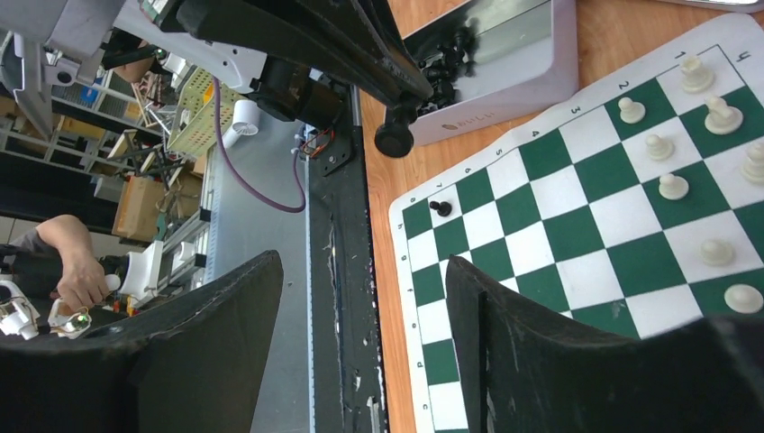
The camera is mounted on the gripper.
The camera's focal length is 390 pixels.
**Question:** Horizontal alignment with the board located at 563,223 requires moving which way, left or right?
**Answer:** right

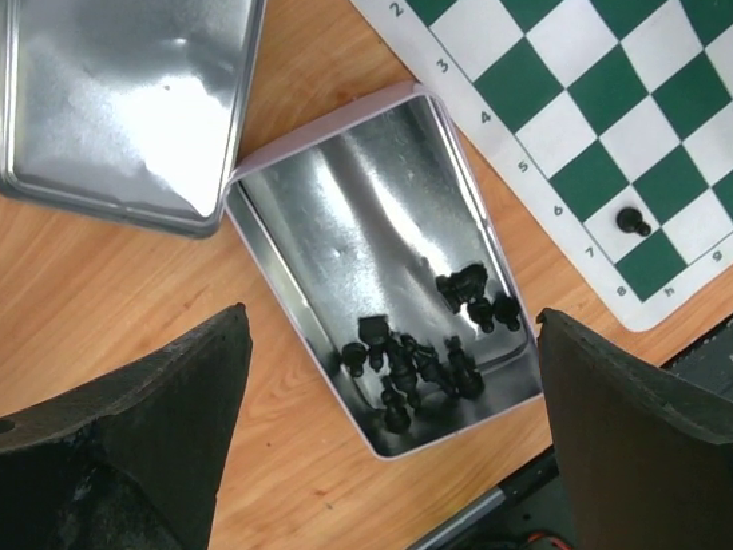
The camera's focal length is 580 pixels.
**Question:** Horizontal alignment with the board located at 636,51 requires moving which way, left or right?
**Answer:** right

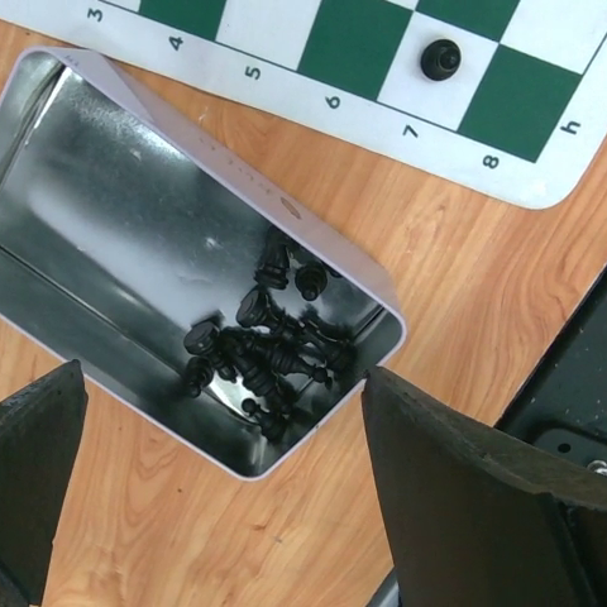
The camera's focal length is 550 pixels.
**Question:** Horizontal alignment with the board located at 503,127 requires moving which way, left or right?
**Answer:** right

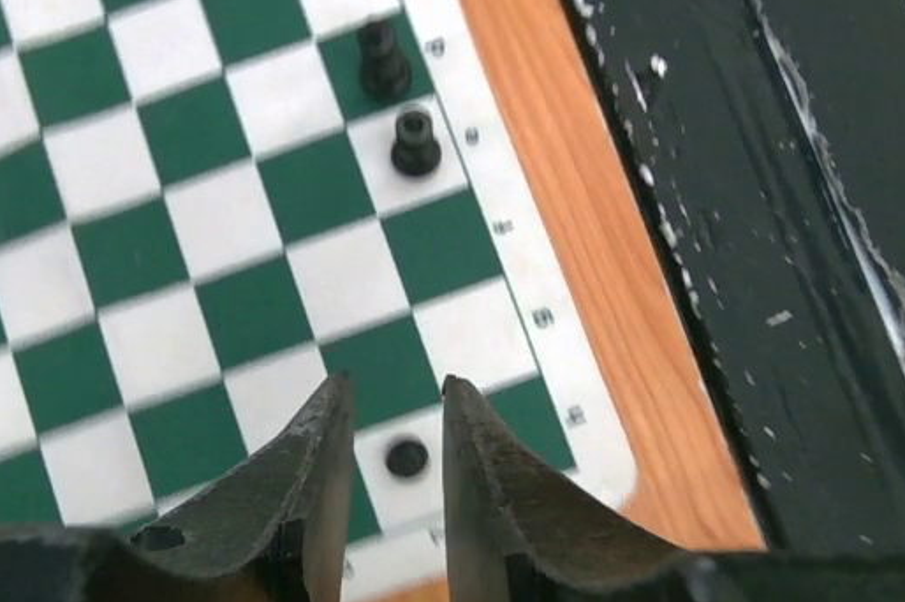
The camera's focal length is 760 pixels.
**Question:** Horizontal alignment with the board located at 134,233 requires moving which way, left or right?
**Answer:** left

